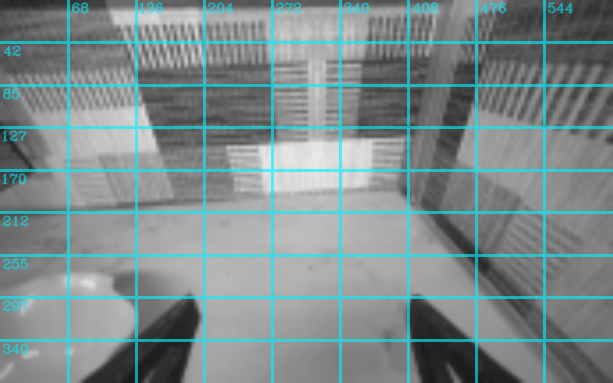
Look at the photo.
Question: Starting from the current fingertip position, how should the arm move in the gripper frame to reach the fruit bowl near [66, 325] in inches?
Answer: 10.0 inches to the left, 5.5 inches down and 3.4 inches forward

